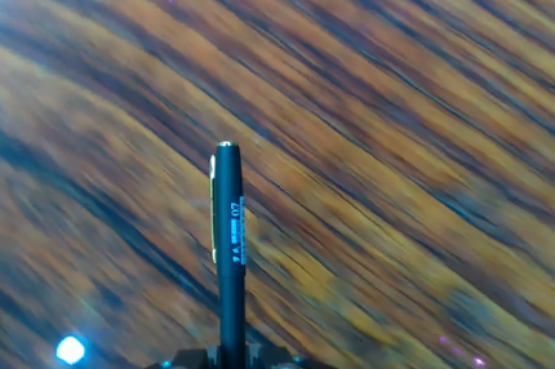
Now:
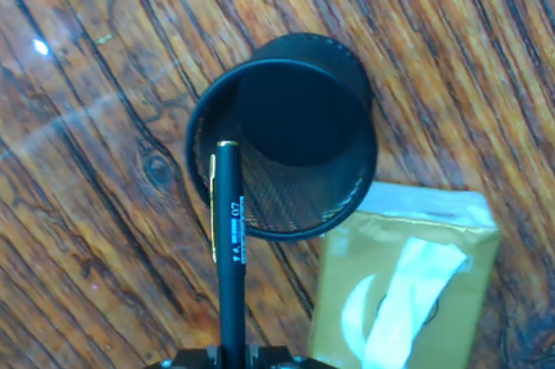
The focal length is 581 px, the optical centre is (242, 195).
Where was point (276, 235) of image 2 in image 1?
out of view
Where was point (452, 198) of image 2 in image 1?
out of view
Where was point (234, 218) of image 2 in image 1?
moved
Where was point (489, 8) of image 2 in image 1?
out of view
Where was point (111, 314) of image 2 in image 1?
out of view
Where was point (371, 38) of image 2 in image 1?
out of view
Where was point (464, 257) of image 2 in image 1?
out of view
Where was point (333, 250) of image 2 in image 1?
out of view
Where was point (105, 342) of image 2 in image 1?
out of view
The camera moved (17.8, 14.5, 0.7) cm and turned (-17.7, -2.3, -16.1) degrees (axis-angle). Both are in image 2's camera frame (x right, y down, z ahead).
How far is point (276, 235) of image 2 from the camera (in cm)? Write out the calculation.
Same point in image 1: out of view, so can't triangulate
Depth ≈ 28.6 cm
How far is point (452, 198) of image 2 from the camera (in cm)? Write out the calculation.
Same point in image 1: out of view, so can't triangulate
Depth ≈ 34.5 cm
